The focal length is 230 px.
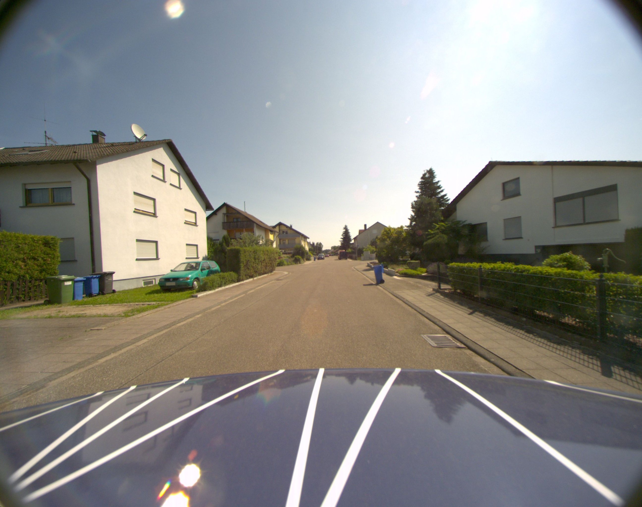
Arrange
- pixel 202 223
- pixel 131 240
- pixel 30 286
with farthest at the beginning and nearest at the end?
pixel 202 223
pixel 131 240
pixel 30 286

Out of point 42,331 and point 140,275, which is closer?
point 42,331

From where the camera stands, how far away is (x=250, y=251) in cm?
1400

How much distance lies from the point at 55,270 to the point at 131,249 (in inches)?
136

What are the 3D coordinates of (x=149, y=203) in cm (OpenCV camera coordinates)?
(-1120, -342, 1465)

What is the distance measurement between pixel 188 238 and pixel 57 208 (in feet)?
24.8

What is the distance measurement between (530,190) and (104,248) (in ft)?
79.2

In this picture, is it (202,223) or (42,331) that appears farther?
(202,223)

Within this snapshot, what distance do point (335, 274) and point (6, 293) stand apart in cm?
1544

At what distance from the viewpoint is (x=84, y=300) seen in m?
9.91

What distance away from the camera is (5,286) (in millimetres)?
8199

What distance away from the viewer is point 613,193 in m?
10.3

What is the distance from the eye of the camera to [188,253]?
18.4 metres

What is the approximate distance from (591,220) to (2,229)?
29209 millimetres

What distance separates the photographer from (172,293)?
1097 cm

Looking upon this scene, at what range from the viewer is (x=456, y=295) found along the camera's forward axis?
771cm

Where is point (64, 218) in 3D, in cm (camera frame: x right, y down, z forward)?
(-1282, -184, 1119)

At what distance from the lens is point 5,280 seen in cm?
818

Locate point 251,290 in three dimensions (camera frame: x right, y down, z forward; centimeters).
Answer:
(-353, 173, 1127)

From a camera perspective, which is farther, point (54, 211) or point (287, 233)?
point (287, 233)

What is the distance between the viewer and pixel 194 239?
19188 millimetres

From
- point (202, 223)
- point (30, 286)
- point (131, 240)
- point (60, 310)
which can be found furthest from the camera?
point (202, 223)

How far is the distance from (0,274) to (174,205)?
9.88 m
